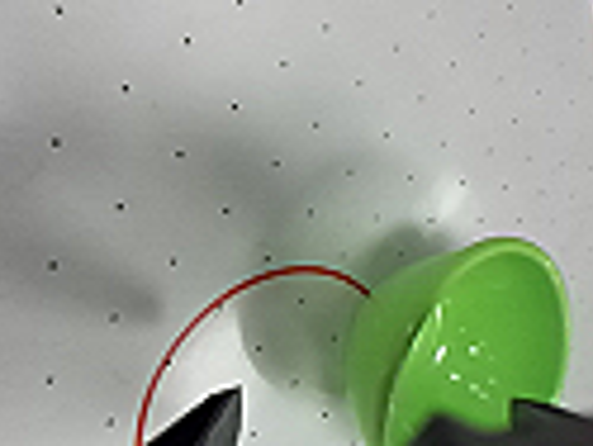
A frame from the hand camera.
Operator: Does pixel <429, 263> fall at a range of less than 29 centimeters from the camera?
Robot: Yes
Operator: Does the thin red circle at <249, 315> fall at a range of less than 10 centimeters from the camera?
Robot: No
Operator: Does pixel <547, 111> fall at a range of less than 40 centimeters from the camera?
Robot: Yes
